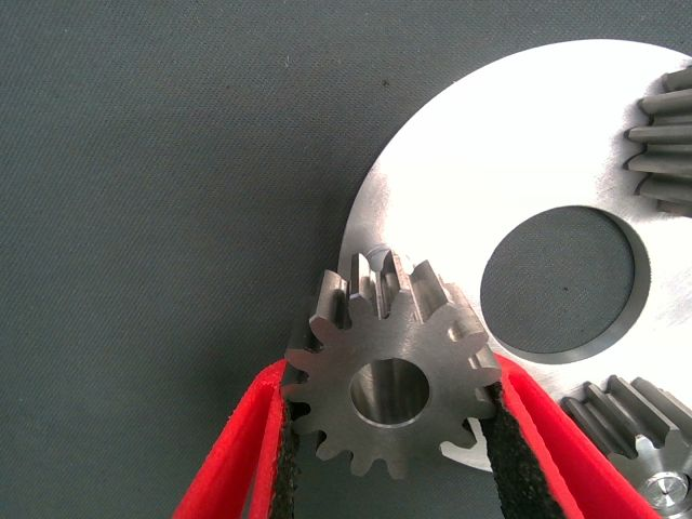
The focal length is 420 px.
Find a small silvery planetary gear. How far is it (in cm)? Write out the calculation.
Pixel: (414, 348)
Edges: (299, 401), (478, 321)
Size in the image = sqrt((478 - 299)**2 + (401 - 321)**2) = 196 px
Physical size ~ 3.7 cm
Depth = focal length * physical size / size in the image = 420 * 3.7 / 196 = 7.9 cm
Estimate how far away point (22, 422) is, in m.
0.152
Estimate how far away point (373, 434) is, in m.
0.081
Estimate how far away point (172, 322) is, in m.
0.140
